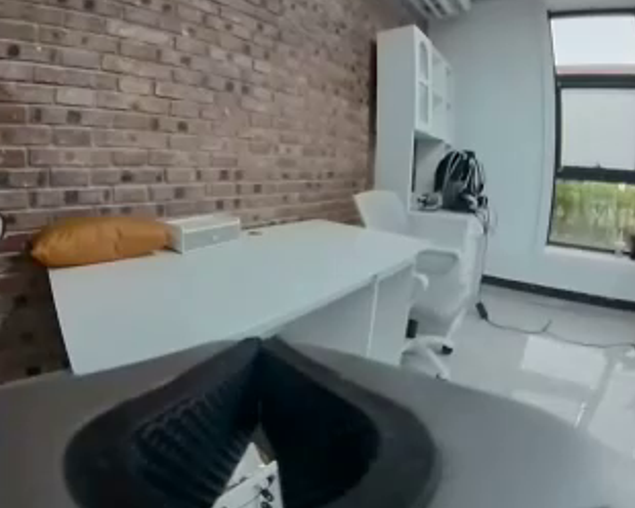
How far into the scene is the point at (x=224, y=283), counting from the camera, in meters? 0.71 m
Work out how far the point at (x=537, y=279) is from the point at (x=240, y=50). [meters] 2.95 m
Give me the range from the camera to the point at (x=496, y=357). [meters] 1.74 m
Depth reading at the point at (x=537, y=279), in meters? 2.58 m
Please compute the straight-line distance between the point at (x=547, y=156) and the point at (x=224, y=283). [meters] 2.86 m
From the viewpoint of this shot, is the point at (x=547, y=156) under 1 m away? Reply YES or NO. NO
